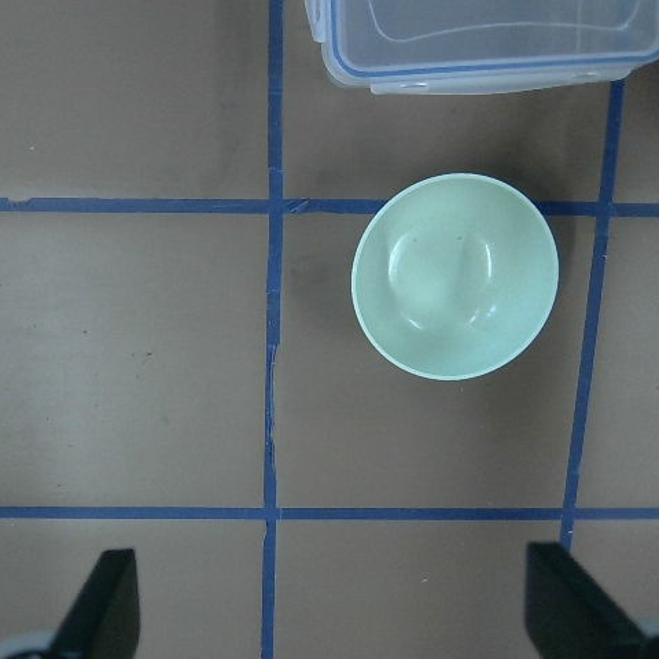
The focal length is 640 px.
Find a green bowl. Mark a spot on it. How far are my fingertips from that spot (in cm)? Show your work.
Where the fingertips would meet: at (327, 559), depth ≈ 16.0 cm
Green bowl: at (456, 261), depth ≈ 46.4 cm
Forward = object depth - fingertip depth = 46.4 - 16.0 = 30.4 cm
Right of the fingertips ≈ 11.6 cm
Down from the fingertips ≈ -10.7 cm
Distance = √(forward² + right² + down²) = √(30.4² + 11.6² + (-10.7)²) = 34.3 cm
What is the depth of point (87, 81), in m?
0.439
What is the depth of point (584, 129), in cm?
44.9
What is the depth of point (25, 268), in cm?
46.5
